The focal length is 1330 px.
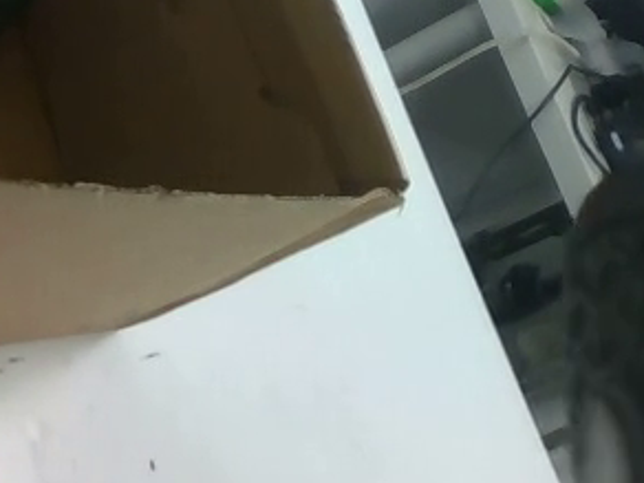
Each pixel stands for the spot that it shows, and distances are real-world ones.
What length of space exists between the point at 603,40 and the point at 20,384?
3.940 ft

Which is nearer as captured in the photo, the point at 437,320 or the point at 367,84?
the point at 367,84

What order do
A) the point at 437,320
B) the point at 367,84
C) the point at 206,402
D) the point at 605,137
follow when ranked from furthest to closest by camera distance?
the point at 605,137 → the point at 437,320 → the point at 206,402 → the point at 367,84

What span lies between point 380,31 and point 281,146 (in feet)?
3.603

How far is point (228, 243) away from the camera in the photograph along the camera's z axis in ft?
1.245

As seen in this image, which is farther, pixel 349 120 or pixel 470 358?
pixel 470 358

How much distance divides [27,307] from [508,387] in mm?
500

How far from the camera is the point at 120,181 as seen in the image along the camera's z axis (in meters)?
0.471

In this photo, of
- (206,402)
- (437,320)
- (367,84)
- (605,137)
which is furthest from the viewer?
(605,137)

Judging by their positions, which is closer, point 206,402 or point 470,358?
point 206,402

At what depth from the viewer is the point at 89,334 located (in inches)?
18.94

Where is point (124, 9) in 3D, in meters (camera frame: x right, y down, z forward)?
(-0.069, -0.081, 0.468)

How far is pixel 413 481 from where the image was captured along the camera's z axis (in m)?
0.659

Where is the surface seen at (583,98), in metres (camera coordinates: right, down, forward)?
(0.282, -0.155, 1.444)

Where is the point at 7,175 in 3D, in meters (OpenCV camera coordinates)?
(-0.111, -0.023, 0.471)

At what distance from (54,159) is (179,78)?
6.9cm

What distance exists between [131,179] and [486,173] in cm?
108.5

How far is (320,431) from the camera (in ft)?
1.971

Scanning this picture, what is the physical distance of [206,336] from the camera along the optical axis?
0.550 meters

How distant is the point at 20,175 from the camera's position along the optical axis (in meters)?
0.477

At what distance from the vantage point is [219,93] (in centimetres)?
44.8

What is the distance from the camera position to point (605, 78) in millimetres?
1492

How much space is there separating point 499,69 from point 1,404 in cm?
105.5
